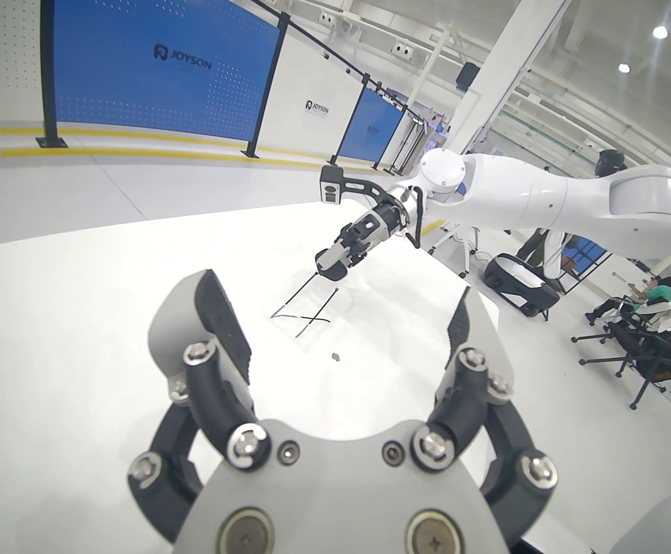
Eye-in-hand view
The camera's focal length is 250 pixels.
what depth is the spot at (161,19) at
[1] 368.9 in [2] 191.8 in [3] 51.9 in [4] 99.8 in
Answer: 3
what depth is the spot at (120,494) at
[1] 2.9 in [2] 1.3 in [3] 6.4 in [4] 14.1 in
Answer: 3
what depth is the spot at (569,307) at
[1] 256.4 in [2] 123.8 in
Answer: 2
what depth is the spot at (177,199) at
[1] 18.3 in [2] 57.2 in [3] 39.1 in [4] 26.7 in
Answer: 2
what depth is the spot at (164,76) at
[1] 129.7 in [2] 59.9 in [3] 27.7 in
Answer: 2
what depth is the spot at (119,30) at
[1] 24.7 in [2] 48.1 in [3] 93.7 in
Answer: 2
